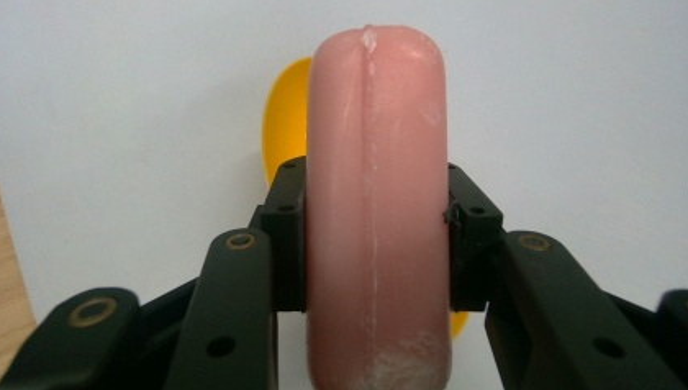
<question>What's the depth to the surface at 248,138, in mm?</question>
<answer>195 mm</answer>
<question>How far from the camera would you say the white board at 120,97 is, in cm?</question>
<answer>19.3 cm</answer>
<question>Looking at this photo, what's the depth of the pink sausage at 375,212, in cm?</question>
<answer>6.6 cm</answer>
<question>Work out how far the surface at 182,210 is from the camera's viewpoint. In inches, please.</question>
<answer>7.2 in</answer>
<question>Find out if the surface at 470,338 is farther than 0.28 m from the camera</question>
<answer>no</answer>
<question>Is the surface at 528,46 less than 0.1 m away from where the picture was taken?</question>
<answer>no</answer>
